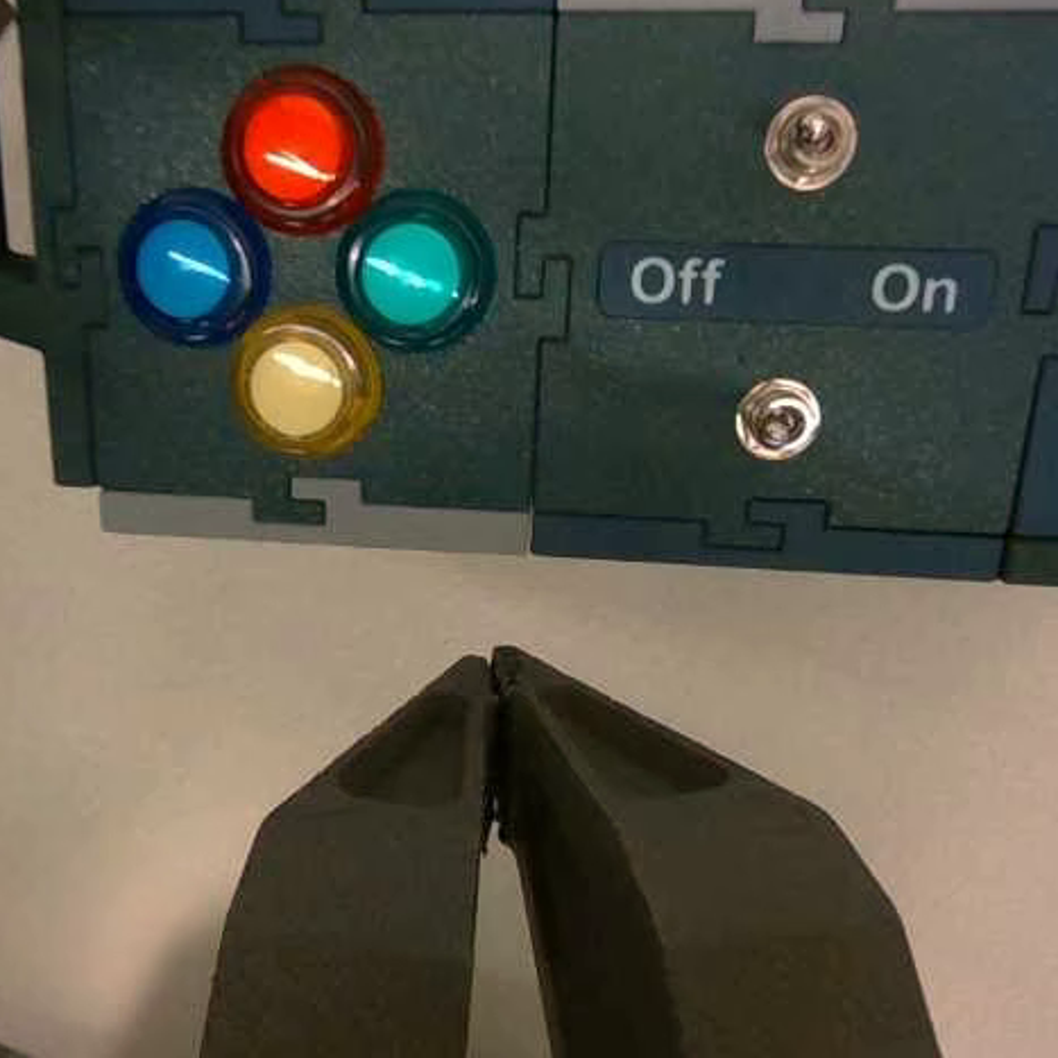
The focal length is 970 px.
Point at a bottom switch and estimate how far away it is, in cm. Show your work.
Pixel: (775, 420)
Edge pixels: (735, 420), (821, 420)
Apparent span = 821 - 735 = 86 px
True span ≈ 1.7 cm
Depth = focal length · true span / apparent span = 970 · 1.7 / 86 = 19.2 cm
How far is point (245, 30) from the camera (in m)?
0.191
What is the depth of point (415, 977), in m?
0.069
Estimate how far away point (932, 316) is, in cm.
19.0
